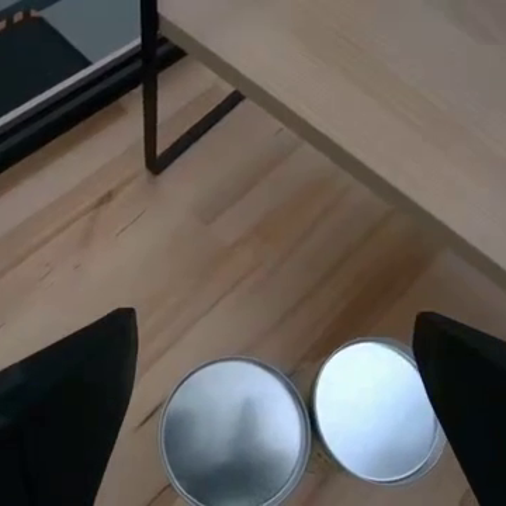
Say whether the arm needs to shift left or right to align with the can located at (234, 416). Left
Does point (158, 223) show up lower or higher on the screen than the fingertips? Higher
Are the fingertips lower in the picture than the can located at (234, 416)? No
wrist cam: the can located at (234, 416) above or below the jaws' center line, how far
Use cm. Down: 8.3 centimeters
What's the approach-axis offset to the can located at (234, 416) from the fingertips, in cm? 7.3 centimeters
